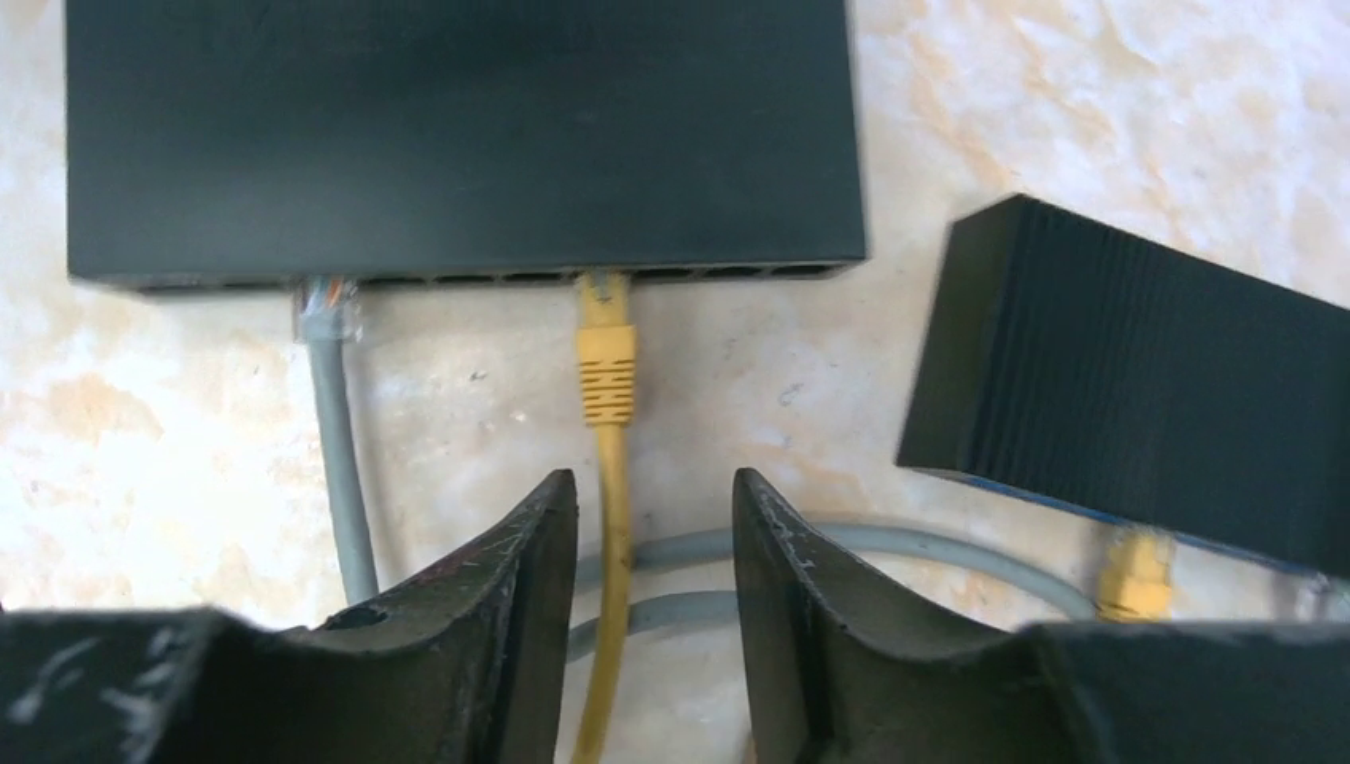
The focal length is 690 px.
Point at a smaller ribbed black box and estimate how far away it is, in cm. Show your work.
Pixel: (1132, 389)
Edge pixels: (1121, 520), (1186, 255)
Size in the image = √((1186 − 1121)² + (520 − 255)²) = 273 px
Physical size ≈ 6.5 cm
Depth = focal length × physical size / size in the image = 690 × 6.5 / 273 = 16.4 cm
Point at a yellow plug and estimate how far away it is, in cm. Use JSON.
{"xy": [1132, 588], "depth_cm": 16.5}
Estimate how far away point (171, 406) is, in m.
0.151
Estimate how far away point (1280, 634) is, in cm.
3.4
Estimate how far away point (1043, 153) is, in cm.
18.7
